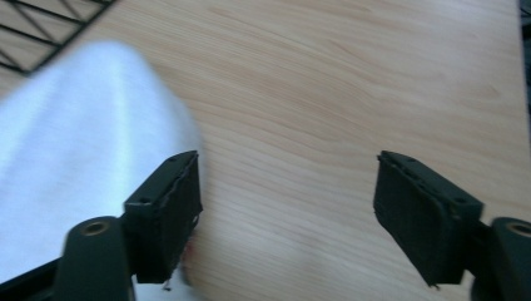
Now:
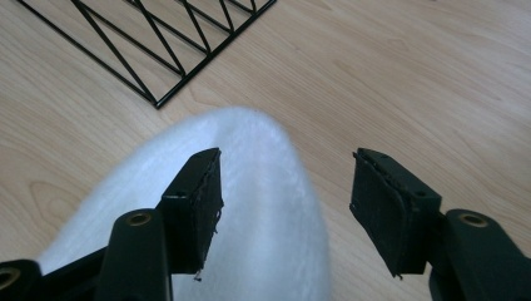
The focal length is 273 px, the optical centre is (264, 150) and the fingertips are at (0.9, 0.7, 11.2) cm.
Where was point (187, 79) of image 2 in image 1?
[60, 48]
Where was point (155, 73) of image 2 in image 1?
[26, 49]
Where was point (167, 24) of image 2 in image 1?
[34, 6]
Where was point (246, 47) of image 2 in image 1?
[120, 13]
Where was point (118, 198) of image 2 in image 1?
out of view
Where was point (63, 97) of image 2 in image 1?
out of view
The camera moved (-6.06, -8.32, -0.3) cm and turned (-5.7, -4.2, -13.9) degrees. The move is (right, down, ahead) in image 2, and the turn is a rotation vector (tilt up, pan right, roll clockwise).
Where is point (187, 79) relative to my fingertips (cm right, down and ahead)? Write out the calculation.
In image 1: (60, 48)
Lens distortion: small
With the camera's turn undone = (60, 48) rotated by (5.7, 4.2, 13.9) degrees = (113, -23)
Disparity in y = -23 − 79 = -102 px
Pixels from centre = -23 − 150 = -173 px
Depth = (focal length × move down − pixels from centre × move ahead) / disparity = (273 × (-8.32) − (-173) × (-0.3)) / (-102) = (-2271.36 − 51.9) / (-102) = -2323.26 / (-102) = 22.8 cm
Right of the camera = (x − centre x) × depth / focal length = (187 − 264) × 22.8 / 273 = -6.4 cm
Down from the camera = (y − centre y) × depth / focal length = (79 − 150) × 22.8 / 273 = -5.9 cm
Offset = (right, down, depth) − fingertips = (-6.4, -5.9, 22.8) − (0.9, 0.7, 11.2) = (-7.3, -6.6, 11.6) cm
Between the fingers? no
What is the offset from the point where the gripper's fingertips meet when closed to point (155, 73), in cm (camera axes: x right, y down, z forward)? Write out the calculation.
In image 1: (26, 49)
Lens distortion: small
With the camera's turn undone = (26, 49) rotated by (5.7, 4.2, 13.9) degrees = (81, -29)
Disparity in y = -29 − 73 = -102 px
Pixels from centre = -29 − 150 = -179 px
Depth = (focal length × move down − pixels from centre × move ahead) / disparity = (273 × (-8.32) − (-179) × (-0.3)) / (-102) = (-2271.36 − 53.7) / (-102) = -2325.06 / (-102) = 22.8 cm
Right of the camera = (x − centre x) × depth / focal length = (155 − 264) × 22.8 / 273 = -9.1 cm
Down from the camera = (y − centre y) × depth / focal length = (73 − 150) × 22.8 / 273 = -6.4 cm
Offset = (right, down, depth) − fingertips = (-9.1, -6.4, 22.8) − (0.9, 0.7, 11.2) = (-10.0, -7.1, 11.6) cm
Between the fingers? no
